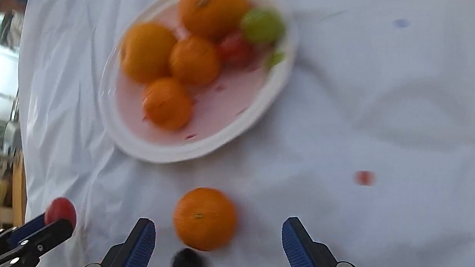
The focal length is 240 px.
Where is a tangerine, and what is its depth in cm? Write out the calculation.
Position in the image: (203, 215)
Edge pixels: (205, 188), (205, 251)
Apparent size = 251 - 188 = 63 px
Actual size ≈ 4.3 cm
Distance from the camera = focal length × actual size / apparent size = 240 × 4.3 / 63 = 16.4 cm
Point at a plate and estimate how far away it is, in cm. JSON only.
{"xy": [226, 107], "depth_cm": 18.8}
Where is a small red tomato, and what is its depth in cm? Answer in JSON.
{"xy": [60, 208], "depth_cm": 17.1}
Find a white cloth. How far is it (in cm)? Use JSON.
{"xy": [412, 83], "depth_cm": 12.0}
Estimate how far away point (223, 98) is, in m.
0.19
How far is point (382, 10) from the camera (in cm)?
13.2
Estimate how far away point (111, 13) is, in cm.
27.0
